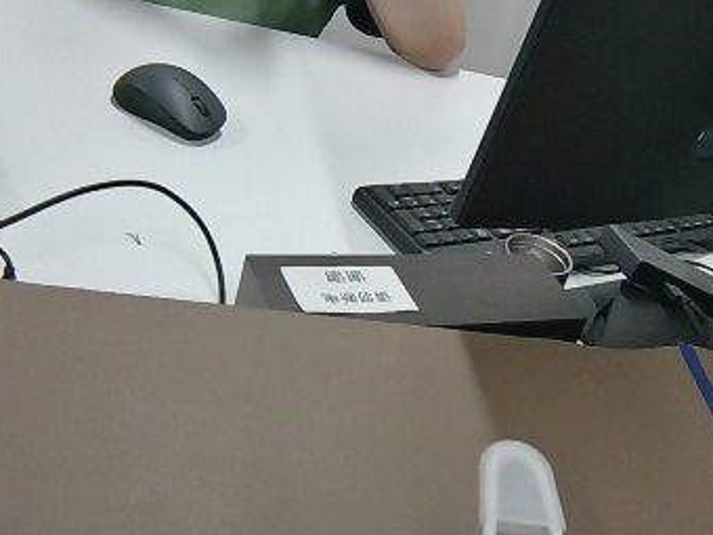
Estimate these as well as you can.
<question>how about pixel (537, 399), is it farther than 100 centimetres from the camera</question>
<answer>No</answer>
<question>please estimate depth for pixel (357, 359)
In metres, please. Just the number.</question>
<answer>0.510</answer>
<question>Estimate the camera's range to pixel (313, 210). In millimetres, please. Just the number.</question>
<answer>832</answer>
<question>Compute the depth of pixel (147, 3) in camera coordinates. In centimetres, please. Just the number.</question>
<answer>111.5</answer>
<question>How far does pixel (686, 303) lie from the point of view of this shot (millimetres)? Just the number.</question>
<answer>749</answer>
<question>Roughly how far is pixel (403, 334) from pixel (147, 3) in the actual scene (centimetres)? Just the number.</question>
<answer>71.5</answer>
